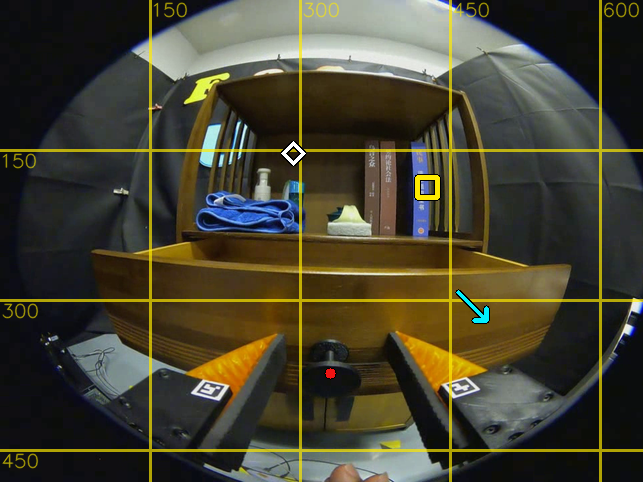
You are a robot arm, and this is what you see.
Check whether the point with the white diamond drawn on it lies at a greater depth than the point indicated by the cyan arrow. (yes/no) Yes
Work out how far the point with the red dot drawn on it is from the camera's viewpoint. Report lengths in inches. 4.1 in
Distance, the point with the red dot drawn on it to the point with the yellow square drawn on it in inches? 19.1 in
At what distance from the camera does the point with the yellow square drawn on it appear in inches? 17.9 in
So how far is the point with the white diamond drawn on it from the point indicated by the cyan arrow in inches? 26.8 in
